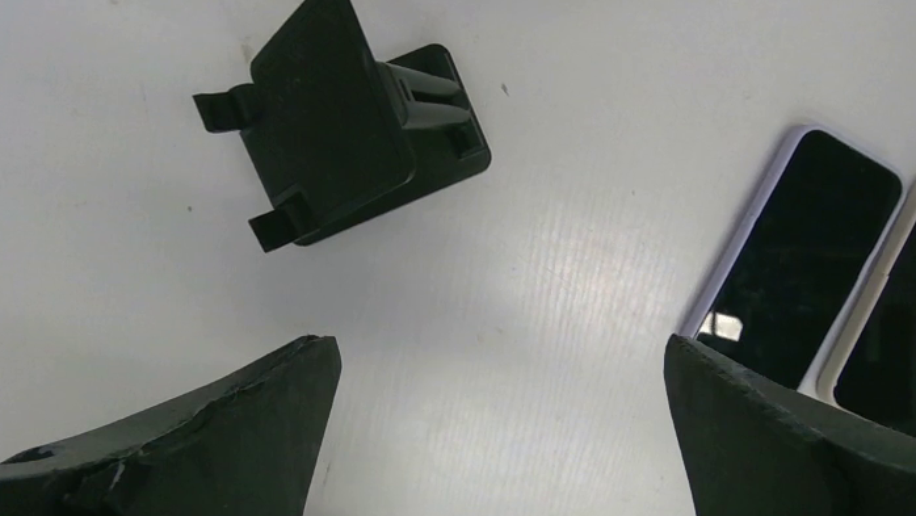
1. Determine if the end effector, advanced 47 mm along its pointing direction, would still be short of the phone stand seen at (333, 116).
yes
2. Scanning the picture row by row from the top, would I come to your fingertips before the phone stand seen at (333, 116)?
no
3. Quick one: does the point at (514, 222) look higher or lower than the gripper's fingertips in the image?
higher
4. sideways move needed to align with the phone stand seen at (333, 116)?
left 59 mm
